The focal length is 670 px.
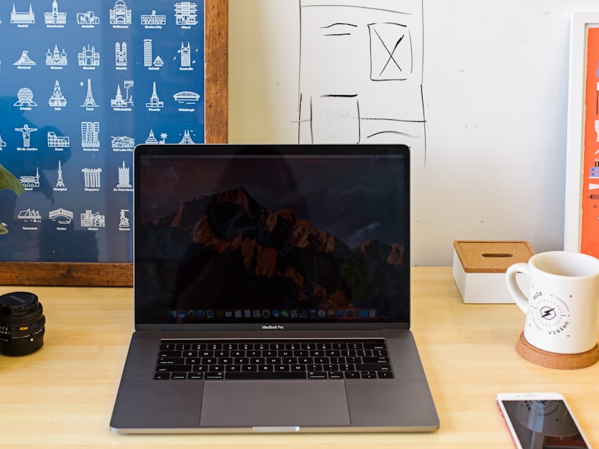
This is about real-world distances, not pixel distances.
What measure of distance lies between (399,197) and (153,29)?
0.48 metres

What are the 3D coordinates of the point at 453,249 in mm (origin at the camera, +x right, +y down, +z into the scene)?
(285, 47, 1255)

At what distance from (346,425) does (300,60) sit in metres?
0.64

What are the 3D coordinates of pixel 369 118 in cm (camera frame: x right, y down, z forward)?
(12, -18, 117)

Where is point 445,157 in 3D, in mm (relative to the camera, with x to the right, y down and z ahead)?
(259, -119, 1203)

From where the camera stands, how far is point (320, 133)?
3.86ft

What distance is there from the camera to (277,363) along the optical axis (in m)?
0.88

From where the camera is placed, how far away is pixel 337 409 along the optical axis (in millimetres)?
788

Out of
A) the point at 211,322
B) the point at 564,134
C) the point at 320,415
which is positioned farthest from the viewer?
the point at 564,134

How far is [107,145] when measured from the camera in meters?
1.12

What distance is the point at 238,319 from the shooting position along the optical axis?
3.17 feet

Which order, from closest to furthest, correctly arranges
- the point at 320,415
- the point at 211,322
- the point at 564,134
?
the point at 320,415, the point at 211,322, the point at 564,134

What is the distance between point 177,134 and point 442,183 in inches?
18.9

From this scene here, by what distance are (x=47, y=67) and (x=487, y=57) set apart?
74 centimetres

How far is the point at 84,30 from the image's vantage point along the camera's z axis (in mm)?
1081

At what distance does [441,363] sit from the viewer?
92 cm

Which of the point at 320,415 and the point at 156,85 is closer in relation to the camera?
the point at 320,415

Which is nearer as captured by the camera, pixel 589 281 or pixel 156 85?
pixel 589 281

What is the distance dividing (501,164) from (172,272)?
0.62 meters

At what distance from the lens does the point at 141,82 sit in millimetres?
1100

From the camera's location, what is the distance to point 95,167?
44.3 inches

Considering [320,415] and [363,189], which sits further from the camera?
[363,189]

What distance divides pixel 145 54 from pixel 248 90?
0.60 feet
